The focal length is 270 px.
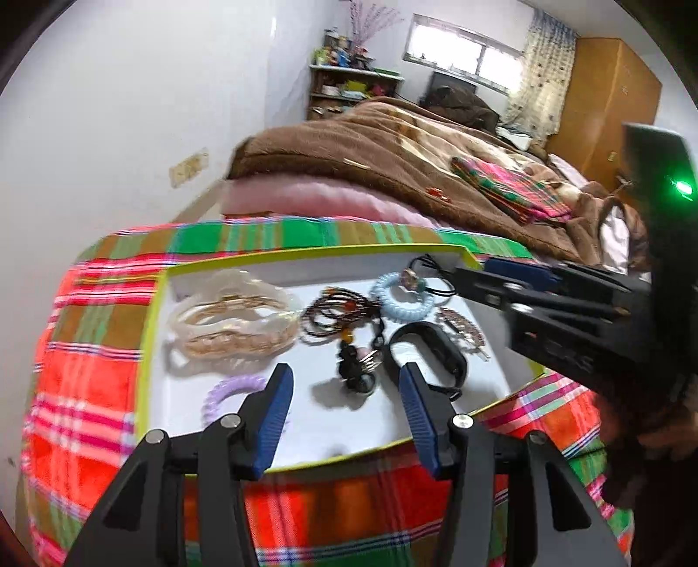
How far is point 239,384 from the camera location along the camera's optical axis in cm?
15.7

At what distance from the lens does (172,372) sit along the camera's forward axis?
0.515ft

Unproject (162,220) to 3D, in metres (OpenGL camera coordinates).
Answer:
(-0.723, 0.318, -0.852)

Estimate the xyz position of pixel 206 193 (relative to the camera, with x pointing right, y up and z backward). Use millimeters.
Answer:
(-657, 505, -1075)

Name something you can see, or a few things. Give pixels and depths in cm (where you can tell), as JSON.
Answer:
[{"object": "lilac coil tie", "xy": [231, 393]}, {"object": "light blue coil tie", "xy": [403, 296]}, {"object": "shallow yellow-rimmed tray", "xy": [151, 323], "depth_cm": 14.7}, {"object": "wooden wardrobe", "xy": [610, 100]}, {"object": "pink beaded clip", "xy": [463, 329], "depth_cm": 21.6}, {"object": "dark braided cord bracelet", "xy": [336, 312]}]

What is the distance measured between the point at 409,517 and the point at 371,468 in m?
0.04

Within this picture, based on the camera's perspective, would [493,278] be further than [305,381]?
No

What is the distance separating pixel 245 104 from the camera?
3.470 ft

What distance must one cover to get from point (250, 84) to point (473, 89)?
6.072 ft

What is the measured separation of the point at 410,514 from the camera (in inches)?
4.77

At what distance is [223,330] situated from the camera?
15.0 centimetres

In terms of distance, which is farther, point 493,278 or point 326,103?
point 326,103

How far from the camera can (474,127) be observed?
1.64m

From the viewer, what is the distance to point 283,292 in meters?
0.17

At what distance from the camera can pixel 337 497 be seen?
12.6cm

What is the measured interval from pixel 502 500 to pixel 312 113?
241.8 centimetres

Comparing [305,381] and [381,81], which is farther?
[381,81]

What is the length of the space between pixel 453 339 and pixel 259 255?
6.73 inches
